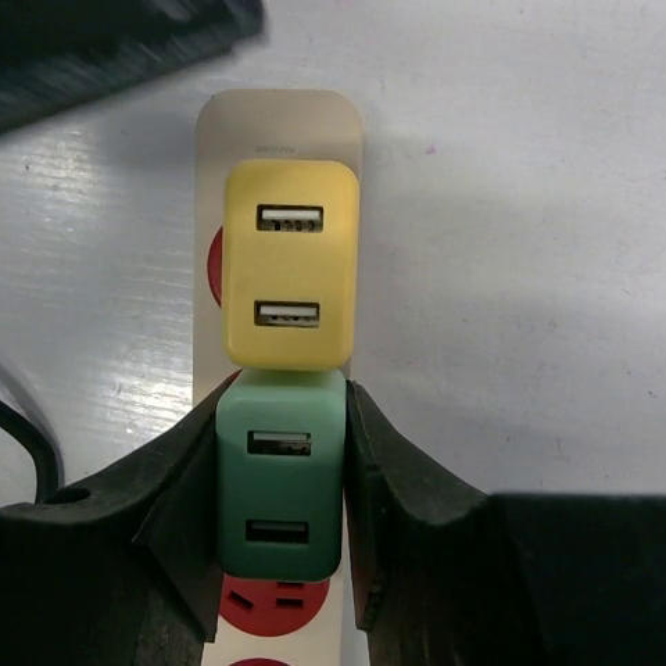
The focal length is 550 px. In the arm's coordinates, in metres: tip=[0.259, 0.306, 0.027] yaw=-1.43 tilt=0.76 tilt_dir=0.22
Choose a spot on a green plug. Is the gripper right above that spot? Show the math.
Green plug: at (279, 479)
Where the gripper would land: (289, 398)
Gap right in the picture ≈ 0.005 m
Gap up in the picture ≈ -0.003 m
Picture right, in the arm's axes = (cos(yaw), sin(yaw)) = (cos(-1.43), sin(-1.43)) = (0.140, -0.990)
Picture up, in the arm's axes = (-sin(yaw), cos(yaw)) = (0.990, 0.140)
Move = gap right × picture right + gap up × picture up = 0.005 × (0.140, -0.990) + (-0.003) × (0.990, 0.140) = (-0.002, -0.005) m
Target = tip + move = (0.259, 0.306) + (-0.002, -0.005) = (0.257, 0.301) m
Distance to move = √((-0.002)² + (-0.005)²) = 0.005 m
Lined up (within 0.02 m)? 0.005 < 0.02, so yes
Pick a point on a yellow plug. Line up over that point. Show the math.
Yellow plug: at (292, 264)
Where the gripper would land: (289, 398)
Gap right in the picture ≈ 0.007 m
Gap up in the picture ≈ 0.036 m
Picture right, in the arm's axes = (cos(yaw), sin(yaw)) = (cos(-1.43), sin(-1.43)) = (0.140, -0.990)
Picture up, in the arm's axes = (-sin(yaw), cos(yaw)) = (0.990, 0.140)
Move = gap right × picture right + gap up × picture up = 0.007 × (0.140, -0.990) + 0.036 × (0.990, 0.140) = (0.037, -0.002) m
Target = tip + move = (0.259, 0.306) + (0.037, -0.002) = (0.296, 0.304) m
Distance to move = √(0.037² + (-0.002)²) = 0.037 m
Lined up before the move (within 0.02 m)? 0.037 ≥ 0.02, so no
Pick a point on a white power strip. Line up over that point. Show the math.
White power strip: at (282, 122)
Where the gripper would land: (289, 398)
Gap right in the picture ≈ -0.002 m
Gap up in the picture ≈ 0.075 m
Picture right, in the arm's axes = (cos(yaw), sin(yaw)) = (cos(-1.43), sin(-1.43)) = (0.140, -0.990)
Picture up, in the arm's axes = (-sin(yaw), cos(yaw)) = (0.990, 0.140)
Move = gap right × picture right + gap up × picture up = -0.002 × (0.140, -0.990) + 0.075 × (0.990, 0.140) = (0.074, 0.012) m
Target = tip + move = (0.259, 0.306) + (0.074, 0.012) = (0.333, 0.318) m
Distance to move = √(0.074² + 0.012²) = 0.075 m
Lined up before the move (within 0.02 m)? 0.075 ≥ 0.02, so no
